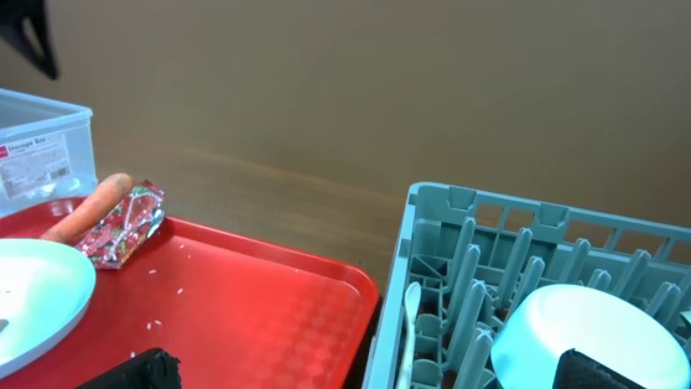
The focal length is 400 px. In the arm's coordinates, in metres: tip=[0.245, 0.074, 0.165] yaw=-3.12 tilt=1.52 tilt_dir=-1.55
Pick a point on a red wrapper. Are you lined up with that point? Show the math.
Red wrapper: pixel (126, 227)
Where the gripper would land, going straight down: below the picture
Gap right in the picture ≈ -0.241 m
Gap up in the picture ≈ 0.309 m
Picture right, in the arm's axes = (cos(yaw), sin(yaw)) = (cos(-3.12), sin(-3.12)) = (-1.000, -0.022)
Picture up, in the arm's axes = (-sin(yaw), cos(yaw)) = (0.022, -1.000)
Move = gap right * picture right + gap up * picture up = -0.241 * (-1.000, -0.022) + 0.309 * (0.022, -1.000) = (0.248, -0.304) m
Goal = tip + move = (0.245, 0.074) + (0.248, -0.304) = (0.493, -0.230) m
Length of the move = sqrt(0.248^2 + (-0.304)^2) = 0.392 m
Lined up (within 0.02 m)? 0.392 >= 0.02, so no
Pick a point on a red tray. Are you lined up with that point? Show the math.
Red tray: pixel (253, 309)
Where the gripper would land, going straight down: below the picture
Gap right in the picture ≈ -0.082 m
Gap up in the picture ≈ 0.220 m
Picture right, in the arm's axes = (cos(yaw), sin(yaw)) = (cos(-3.12), sin(-3.12)) = (-1.000, -0.022)
Picture up, in the arm's axes = (-sin(yaw), cos(yaw)) = (0.022, -1.000)
Move = gap right * picture right + gap up * picture up = -0.082 * (-1.000, -0.022) + 0.220 * (0.022, -1.000) = (0.087, -0.218) m
Goal = tip + move = (0.245, 0.074) + (0.087, -0.218) = (0.332, -0.144) m
Length of the move = sqrt(0.087^2 + (-0.218)^2) = 0.235 m
Lined up (within 0.02 m)? 0.235 >= 0.02, so no
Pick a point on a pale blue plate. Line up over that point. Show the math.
Pale blue plate: pixel (34, 276)
Where the gripper would land, going straight down: below the picture
Gap right in the picture ≈ -0.277 m
Gap up in the picture ≈ 0.220 m
Picture right, in the arm's axes = (cos(yaw), sin(yaw)) = (cos(-3.12), sin(-3.12)) = (-1.000, -0.022)
Picture up, in the arm's axes = (-sin(yaw), cos(yaw)) = (0.022, -1.000)
Move = gap right * picture right + gap up * picture up = -0.277 * (-1.000, -0.022) + 0.220 * (0.022, -1.000) = (0.282, -0.214) m
Goal = tip + move = (0.245, 0.074) + (0.282, -0.214) = (0.527, -0.140) m
Length of the move = sqrt(0.282^2 + (-0.214)^2) = 0.354 m
Lined up already (within 0.02 m)? 0.354 >= 0.02, so no
